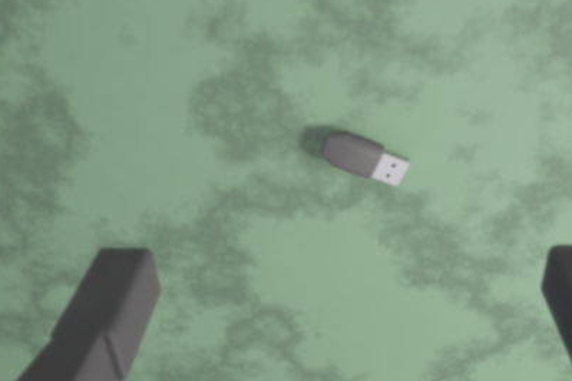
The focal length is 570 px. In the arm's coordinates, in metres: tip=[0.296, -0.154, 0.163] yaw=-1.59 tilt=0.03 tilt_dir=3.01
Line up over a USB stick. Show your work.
USB stick: at (363, 156)
Spot straight below the gripper: (348, 42)
Offset right in the picture ≈ 0.006 m
Offset up in the picture ≈ -0.044 m
Picture right, in the arm's axes = (cos(yaw), sin(yaw)) = (cos(-1.59), sin(-1.59)) = (-0.019, -1.000)
Picture up, in the arm's axes = (-sin(yaw), cos(yaw)) = (1.000, -0.019)
Move = offset right × picture right + offset up × picture up = 0.006 × (-0.019, -1.000) + (-0.044) × (1.000, -0.019) = (-0.044, -0.005) m
Target = tip + move = (0.296, -0.154) + (-0.044, -0.005) = (0.252, -0.159) m
Distance to move = √((-0.044)² + (-0.005)²) = 0.044 m
Lined up before the move (within 0.02 m)? 0.044 ≥ 0.02, so no
